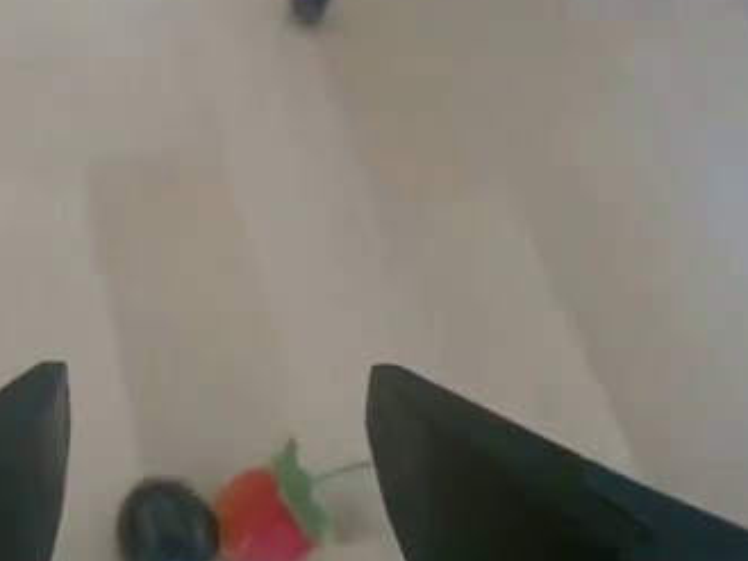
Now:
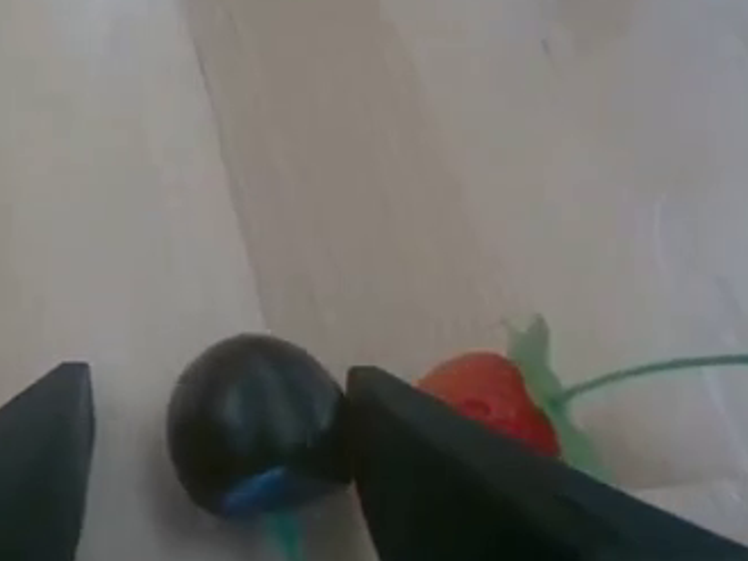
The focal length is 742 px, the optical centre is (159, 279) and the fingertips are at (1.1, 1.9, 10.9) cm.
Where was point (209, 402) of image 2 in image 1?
[134, 516]
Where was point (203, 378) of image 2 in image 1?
[130, 503]
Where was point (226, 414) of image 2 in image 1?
[143, 524]
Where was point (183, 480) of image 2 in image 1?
out of view
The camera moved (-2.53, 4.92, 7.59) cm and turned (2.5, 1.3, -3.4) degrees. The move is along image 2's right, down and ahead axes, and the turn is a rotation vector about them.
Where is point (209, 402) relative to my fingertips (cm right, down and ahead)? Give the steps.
Match in image 1: (134, 516)
Lens distortion: small
Corrected for the turn = (134, 516) rotated by (-2.5, -1.3, 3.4) degrees = (101, 550)
Shift in y = 550 - 402 = 148 px
Pixels from centre = 550 - 279 = 271 px
Depth = (focal length * move down - pixels from centre * move ahead) / shift = (742 * 4.92 - 271 * 7.59) / 148 = (3650.64 - 2056.89) / 148 = 1593.75 / 148 = 10.8 cm
Right of the camera = (x - centre x) * depth / focal length = (209 - 159) * 10.8 / 742 = 0.7 cm
Down from the camera = (y - centre y) * depth / focal length = (402 - 279) * 10.8 / 742 = 1.8 cm
Offset = (right, down, depth) - fingertips = (0.7, 1.8, 10.8) - (1.1, 1.9, 10.9) = (-0.4, -0.1, -0.1) cm
Between the fingers? yes
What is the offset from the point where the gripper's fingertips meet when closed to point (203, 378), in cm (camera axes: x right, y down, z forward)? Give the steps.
Match in image 1: (130, 503)
Lens distortion: small
Corrected for the turn = (130, 503) rotated by (-2.5, -1.3, 3.4) degrees = (98, 536)
Shift in y = 536 - 378 = 158 px
Pixels from centre = 536 - 279 = 257 px
Depth = (focal length * move down - pixels from centre * move ahead) / shift = (742 * 4.92 - 257 * 7.59) / 158 = (3650.64 - 1950.63) / 158 = 1700.01 / 158 = 10.8 cm
Right of the camera = (x - centre x) * depth / focal length = (203 - 159) * 10.8 / 742 = 0.6 cm
Down from the camera = (y - centre y) * depth / focal length = (378 - 279) * 10.8 / 742 = 1.4 cm
Offset = (right, down, depth) - fingertips = (0.6, 1.4, 10.8) - (1.1, 1.9, 10.9) = (-0.5, -0.5, -0.1) cm
Between the fingers? yes
